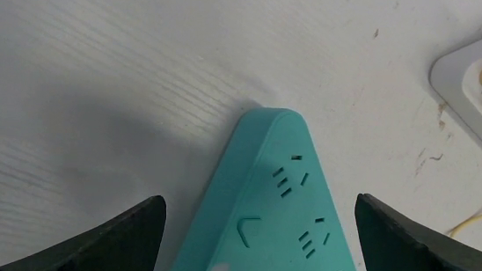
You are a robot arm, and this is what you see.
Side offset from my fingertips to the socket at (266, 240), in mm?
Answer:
Right 1 mm
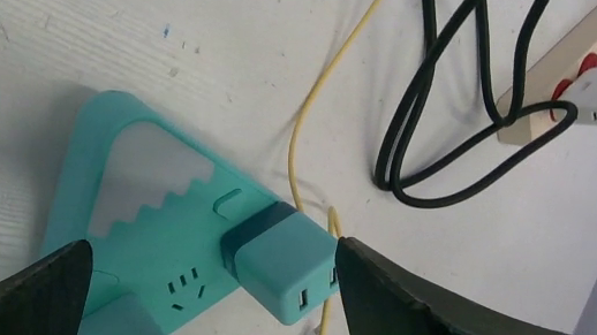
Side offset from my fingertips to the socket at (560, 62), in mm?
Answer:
Right 292 mm
